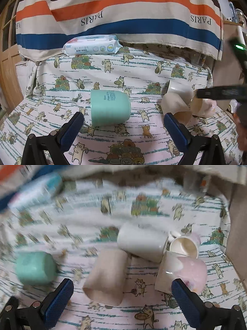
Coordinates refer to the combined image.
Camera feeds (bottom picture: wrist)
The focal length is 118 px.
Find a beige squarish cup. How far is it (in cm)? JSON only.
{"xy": [106, 281], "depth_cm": 19.3}
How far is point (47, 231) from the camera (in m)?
0.34
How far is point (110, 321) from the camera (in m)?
0.20
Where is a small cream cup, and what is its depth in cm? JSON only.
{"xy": [184, 246], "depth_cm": 26.2}
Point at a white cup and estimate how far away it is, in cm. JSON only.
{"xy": [142, 243], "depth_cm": 26.8}
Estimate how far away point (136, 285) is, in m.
0.26
